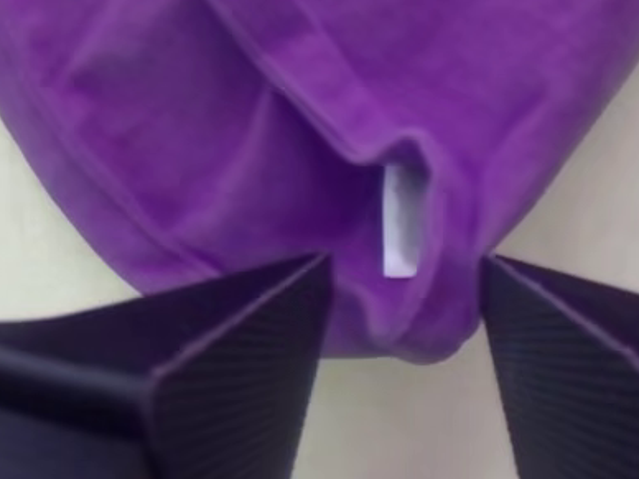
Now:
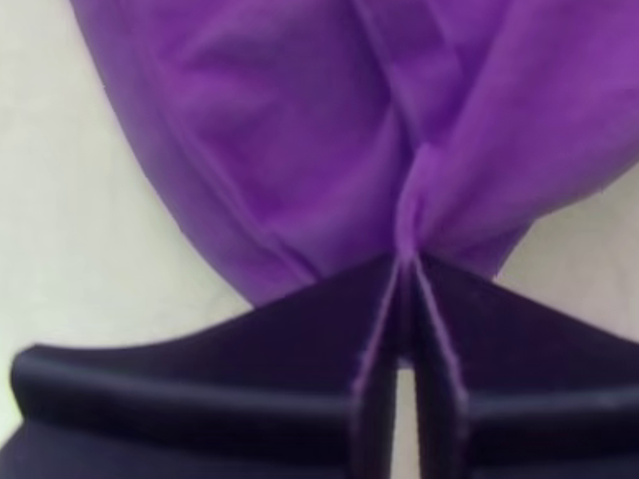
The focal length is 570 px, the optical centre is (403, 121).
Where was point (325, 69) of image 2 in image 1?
[194, 71]
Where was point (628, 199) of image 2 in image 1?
hidden
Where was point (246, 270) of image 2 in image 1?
[152, 273]
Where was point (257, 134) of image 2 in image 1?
[139, 144]
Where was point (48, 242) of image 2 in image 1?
out of view
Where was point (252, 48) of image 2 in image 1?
[123, 62]
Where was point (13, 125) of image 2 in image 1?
out of view
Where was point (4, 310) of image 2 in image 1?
out of view
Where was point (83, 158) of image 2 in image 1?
out of view
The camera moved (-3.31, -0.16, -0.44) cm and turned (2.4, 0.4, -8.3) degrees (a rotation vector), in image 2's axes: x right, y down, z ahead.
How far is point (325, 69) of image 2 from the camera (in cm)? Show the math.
Same point in image 1: (194, 71)
Lens distortion: too large to triangulate
Estimated depth ≈ 14.5 cm
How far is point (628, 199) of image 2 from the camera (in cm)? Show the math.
Same point in image 1: hidden, so can't triangulate
Estimated depth ≈ 17.2 cm
